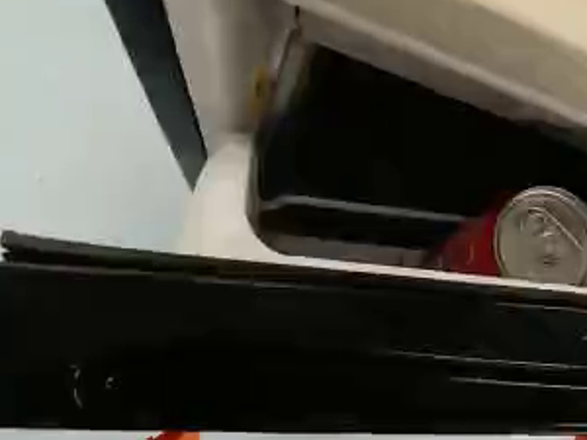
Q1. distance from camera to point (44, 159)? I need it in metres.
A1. 0.962 m or so.

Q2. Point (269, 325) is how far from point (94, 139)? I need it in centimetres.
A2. Estimated: 91.9 cm.

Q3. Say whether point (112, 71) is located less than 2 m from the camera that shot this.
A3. Yes.

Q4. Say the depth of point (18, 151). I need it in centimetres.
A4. Estimated at 96.4 cm.

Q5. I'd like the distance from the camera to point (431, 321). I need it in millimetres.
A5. Close to 139 mm.

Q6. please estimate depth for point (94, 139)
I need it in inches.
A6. Estimated at 38.5 in.

